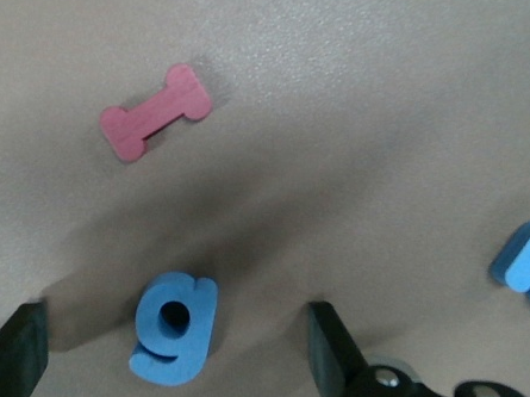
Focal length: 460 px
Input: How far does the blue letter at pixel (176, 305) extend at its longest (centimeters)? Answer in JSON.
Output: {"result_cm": 3.4}
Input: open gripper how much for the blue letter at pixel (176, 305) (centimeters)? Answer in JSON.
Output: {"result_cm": 2.3}
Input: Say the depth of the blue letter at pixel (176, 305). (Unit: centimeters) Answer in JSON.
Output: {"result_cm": 14.6}
